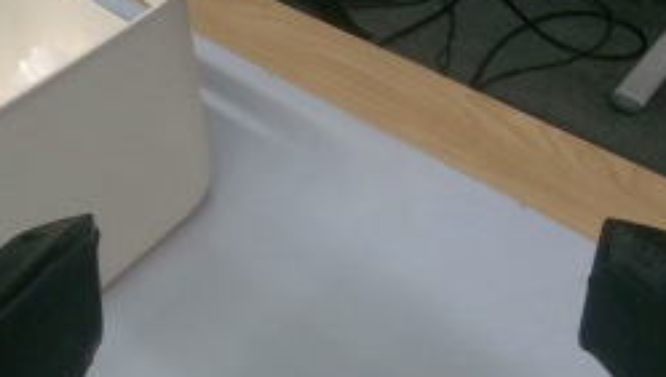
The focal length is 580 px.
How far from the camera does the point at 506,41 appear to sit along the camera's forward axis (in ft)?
4.923

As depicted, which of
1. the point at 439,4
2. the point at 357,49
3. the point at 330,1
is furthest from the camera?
the point at 439,4

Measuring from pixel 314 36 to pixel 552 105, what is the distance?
0.996 m

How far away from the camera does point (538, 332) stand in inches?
12.11

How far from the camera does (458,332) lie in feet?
1.002

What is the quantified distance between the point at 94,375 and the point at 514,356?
0.697ft

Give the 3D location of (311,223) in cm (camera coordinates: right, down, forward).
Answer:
(-1.3, 2.1, 34.7)

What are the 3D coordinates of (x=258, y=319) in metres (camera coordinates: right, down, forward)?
(-0.040, 0.070, 0.304)

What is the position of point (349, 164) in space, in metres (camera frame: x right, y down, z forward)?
(0.009, -0.015, 0.378)

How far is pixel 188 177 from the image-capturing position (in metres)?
0.313

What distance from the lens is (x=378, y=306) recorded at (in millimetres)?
313

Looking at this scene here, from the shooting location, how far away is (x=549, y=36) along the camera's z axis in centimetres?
151.8

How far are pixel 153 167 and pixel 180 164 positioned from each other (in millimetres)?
20

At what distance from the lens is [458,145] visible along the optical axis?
421 millimetres

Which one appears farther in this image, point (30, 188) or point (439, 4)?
point (439, 4)

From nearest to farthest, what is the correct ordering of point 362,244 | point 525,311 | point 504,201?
point 525,311
point 362,244
point 504,201

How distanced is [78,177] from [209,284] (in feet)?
0.340

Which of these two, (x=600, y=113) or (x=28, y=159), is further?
(x=600, y=113)

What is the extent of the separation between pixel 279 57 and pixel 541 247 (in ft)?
0.840

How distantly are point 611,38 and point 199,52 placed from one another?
1.348 meters

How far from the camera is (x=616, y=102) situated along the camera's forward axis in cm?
133.9

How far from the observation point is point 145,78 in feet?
0.804
